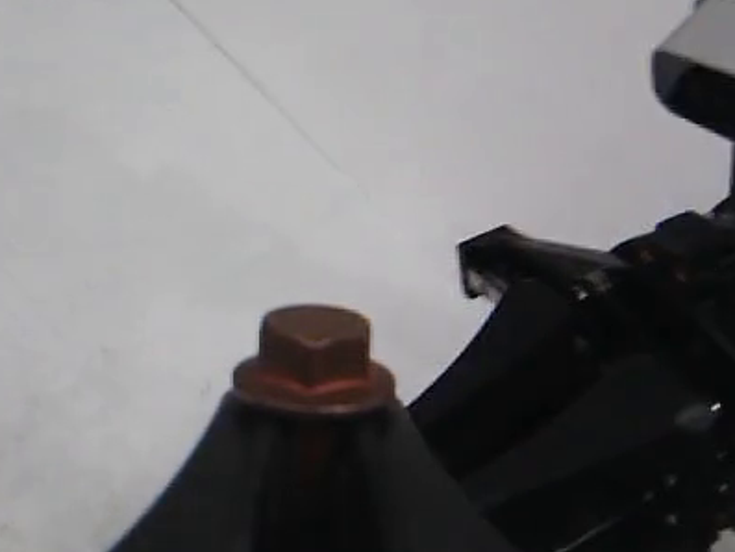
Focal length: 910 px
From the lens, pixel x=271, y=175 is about 72 centimetres away.
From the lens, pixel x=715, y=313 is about 21 centimetres away.
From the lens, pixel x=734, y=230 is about 23 centimetres away.
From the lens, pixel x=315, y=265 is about 68 centimetres away.
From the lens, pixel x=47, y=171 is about 57 centimetres away.
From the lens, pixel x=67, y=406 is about 47 centimetres away.
